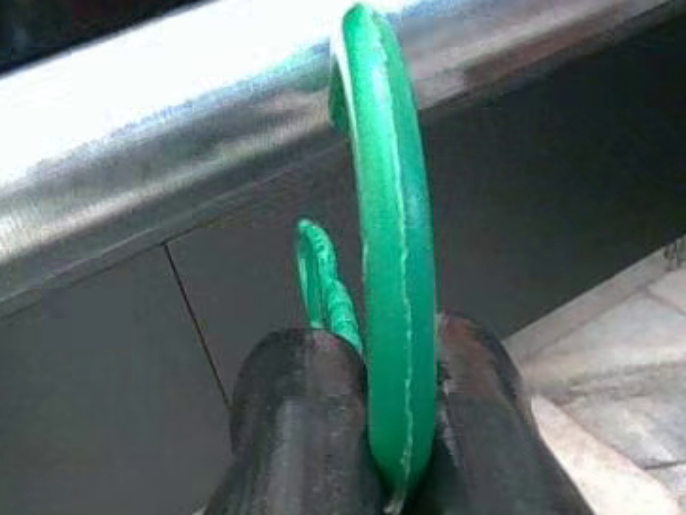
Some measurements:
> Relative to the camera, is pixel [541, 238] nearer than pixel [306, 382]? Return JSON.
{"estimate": false}
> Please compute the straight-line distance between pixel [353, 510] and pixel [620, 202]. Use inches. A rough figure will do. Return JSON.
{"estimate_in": 36}
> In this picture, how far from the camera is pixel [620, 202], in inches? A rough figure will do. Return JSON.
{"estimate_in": 36}
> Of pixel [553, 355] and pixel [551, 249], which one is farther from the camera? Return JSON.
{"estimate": "pixel [553, 355]"}
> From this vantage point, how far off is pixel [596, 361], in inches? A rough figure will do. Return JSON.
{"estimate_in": 46}
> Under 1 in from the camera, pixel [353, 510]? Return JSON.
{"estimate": false}
